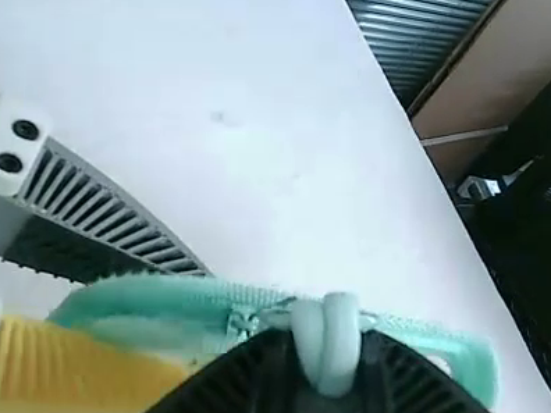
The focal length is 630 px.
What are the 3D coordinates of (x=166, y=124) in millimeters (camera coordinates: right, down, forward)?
(-75, -57, 456)

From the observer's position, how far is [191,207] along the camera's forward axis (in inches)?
16.95

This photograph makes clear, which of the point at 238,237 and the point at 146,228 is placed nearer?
the point at 146,228

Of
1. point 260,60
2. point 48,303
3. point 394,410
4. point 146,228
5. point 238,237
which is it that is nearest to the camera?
point 394,410

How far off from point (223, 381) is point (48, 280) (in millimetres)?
274

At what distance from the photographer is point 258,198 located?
18.19 inches

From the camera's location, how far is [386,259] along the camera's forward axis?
1.616 feet

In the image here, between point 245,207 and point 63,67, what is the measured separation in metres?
0.149

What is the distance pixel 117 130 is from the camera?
435 mm

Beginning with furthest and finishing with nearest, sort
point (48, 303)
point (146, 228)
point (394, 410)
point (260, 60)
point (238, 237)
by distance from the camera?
point (260, 60), point (238, 237), point (48, 303), point (146, 228), point (394, 410)

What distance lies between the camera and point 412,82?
130.8 cm

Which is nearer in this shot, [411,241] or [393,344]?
[393,344]

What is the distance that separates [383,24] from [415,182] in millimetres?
672

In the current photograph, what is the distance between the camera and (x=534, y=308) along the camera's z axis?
672 millimetres

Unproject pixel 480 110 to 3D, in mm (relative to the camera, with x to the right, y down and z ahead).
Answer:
(445, -210, 1336)

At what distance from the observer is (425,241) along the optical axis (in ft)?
1.722

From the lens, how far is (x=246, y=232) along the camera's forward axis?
0.441m

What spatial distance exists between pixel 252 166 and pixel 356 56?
0.663 ft

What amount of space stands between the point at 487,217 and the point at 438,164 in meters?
0.734

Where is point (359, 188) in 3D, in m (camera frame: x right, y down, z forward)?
(0.070, -0.015, 0.519)

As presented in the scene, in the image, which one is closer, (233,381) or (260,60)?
(233,381)

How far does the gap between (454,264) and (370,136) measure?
0.136 m

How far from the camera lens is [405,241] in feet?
1.685
